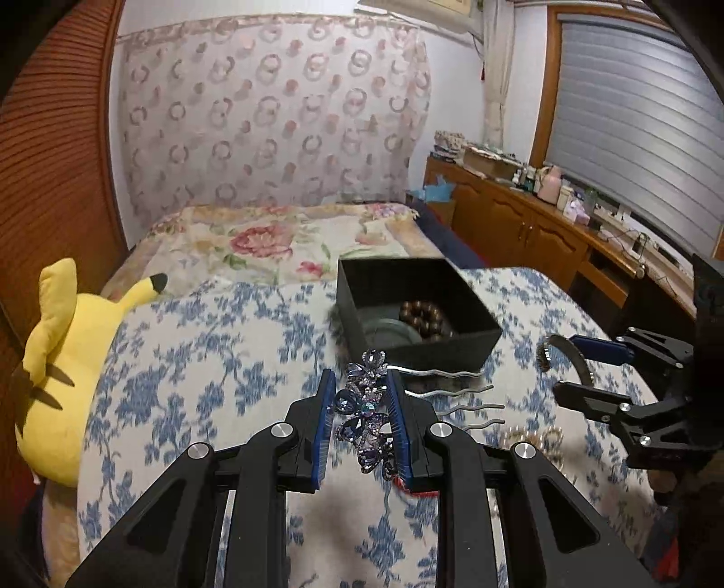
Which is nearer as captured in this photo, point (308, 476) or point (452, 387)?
point (308, 476)

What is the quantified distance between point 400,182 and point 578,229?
144.7cm

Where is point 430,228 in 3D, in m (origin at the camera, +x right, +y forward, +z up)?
(0.332, 1.279, 0.385)

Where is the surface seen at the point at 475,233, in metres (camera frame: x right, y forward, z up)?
(0.764, 1.718, 0.500)

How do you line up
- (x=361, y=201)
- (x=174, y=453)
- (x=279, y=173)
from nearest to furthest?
(x=174, y=453) → (x=279, y=173) → (x=361, y=201)

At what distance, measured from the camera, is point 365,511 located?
0.498ft

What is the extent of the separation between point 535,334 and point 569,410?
0.120 metres

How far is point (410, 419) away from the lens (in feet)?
0.282

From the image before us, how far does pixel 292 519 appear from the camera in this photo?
141 millimetres

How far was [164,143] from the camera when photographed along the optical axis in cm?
130.7

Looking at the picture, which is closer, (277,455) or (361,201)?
(277,455)

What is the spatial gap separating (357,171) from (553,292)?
1.887 meters

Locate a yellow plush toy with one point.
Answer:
[68, 362]

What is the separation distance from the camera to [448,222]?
1.892 metres

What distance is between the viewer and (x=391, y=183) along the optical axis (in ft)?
6.815

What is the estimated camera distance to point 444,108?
1.782 metres

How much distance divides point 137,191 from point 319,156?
1.420m

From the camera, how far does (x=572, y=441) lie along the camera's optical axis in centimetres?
19.1
